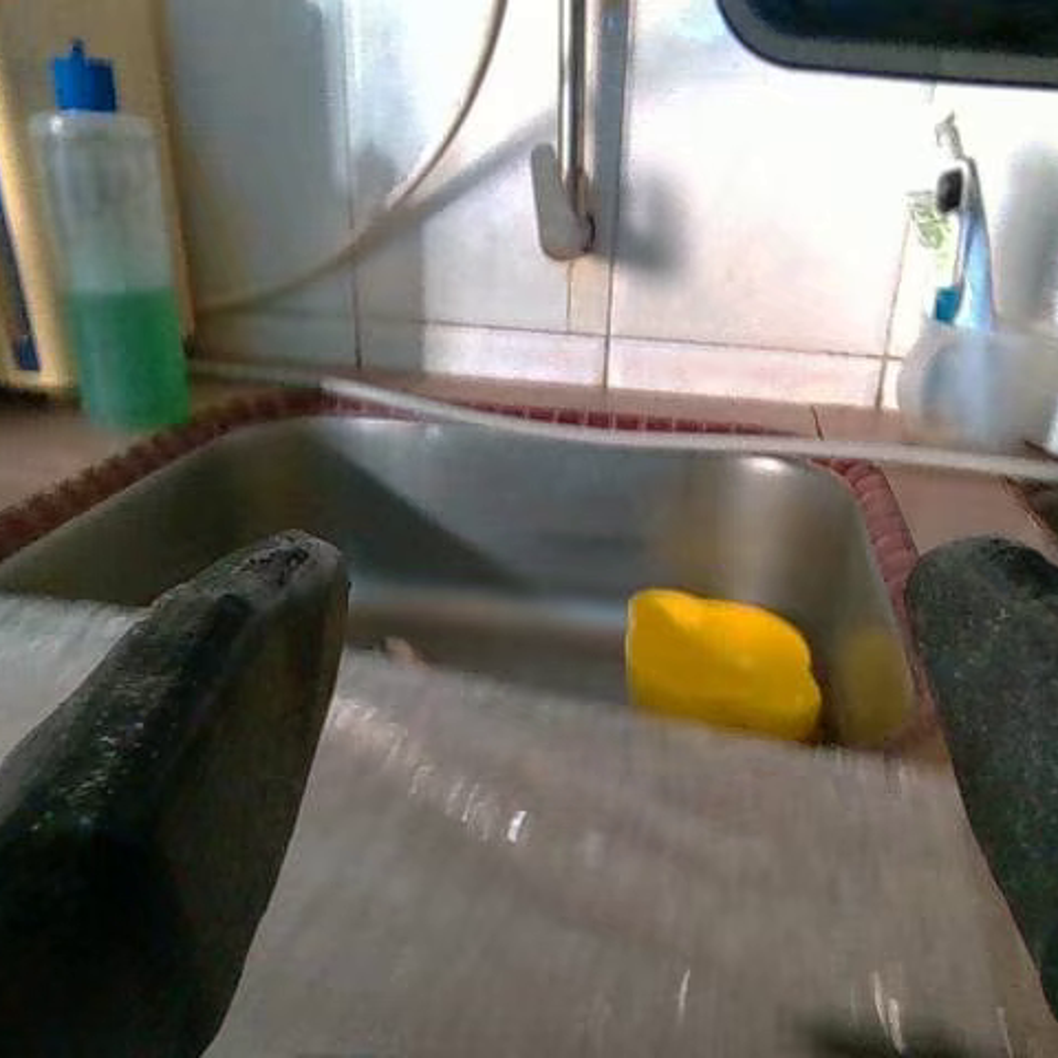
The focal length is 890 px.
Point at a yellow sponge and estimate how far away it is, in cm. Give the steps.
Location: (724, 664)
Edges: (624, 645), (817, 682)
Span in the image = sqrt((817 - 624)^2 + (682 - 645)^2) = 197 px
Physical span: about 11.2 cm
Depth = focal length * physical span / span in the image = 890 * 11.2 / 197 = 50.6 cm
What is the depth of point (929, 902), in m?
0.194
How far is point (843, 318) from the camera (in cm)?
59.8
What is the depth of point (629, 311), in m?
0.621
